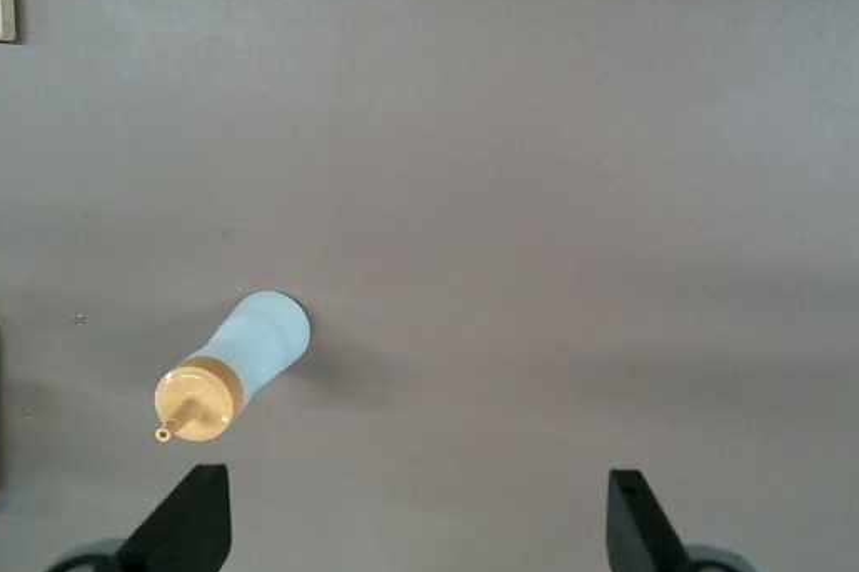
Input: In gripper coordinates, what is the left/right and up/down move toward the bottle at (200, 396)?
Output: left 15.8 cm, down 6.5 cm
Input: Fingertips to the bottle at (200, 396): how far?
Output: 30.0 cm
